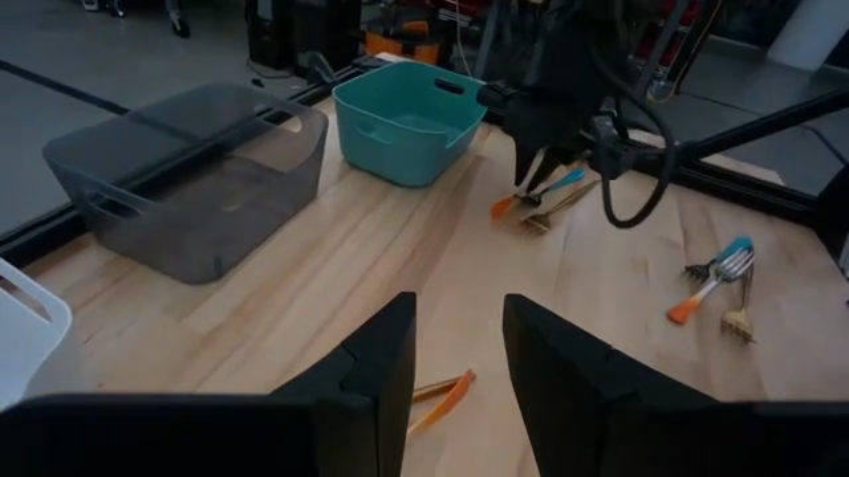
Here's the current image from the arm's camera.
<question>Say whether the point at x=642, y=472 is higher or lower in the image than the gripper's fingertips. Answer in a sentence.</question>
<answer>The point at x=642, y=472 is lower in the image.</answer>
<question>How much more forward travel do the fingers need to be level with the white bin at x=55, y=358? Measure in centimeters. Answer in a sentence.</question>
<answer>The axial distance from the jaws to the white bin at x=55, y=358 is 7.0 cm.</answer>
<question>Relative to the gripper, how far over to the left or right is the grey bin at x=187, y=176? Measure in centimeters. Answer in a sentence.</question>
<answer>Lining my fingers up with the grey bin at x=187, y=176 takes a sideways move of 25.6 cm to the left.</answer>
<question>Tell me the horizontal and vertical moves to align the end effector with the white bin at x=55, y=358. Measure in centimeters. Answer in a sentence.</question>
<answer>Centering the claw on the white bin at x=55, y=358 means moving it 18.4 cm to the left and 6.3 cm down.</answer>
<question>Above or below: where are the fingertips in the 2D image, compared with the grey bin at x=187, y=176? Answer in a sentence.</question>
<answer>In the 2D image, the fingertips are below the grey bin at x=187, y=176.</answer>
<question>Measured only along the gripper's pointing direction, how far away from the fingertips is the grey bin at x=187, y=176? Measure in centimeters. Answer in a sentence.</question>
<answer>Along the gripper's pointing direction, the grey bin at x=187, y=176 lies ahead of the fingertips by 33.4 cm.</answer>
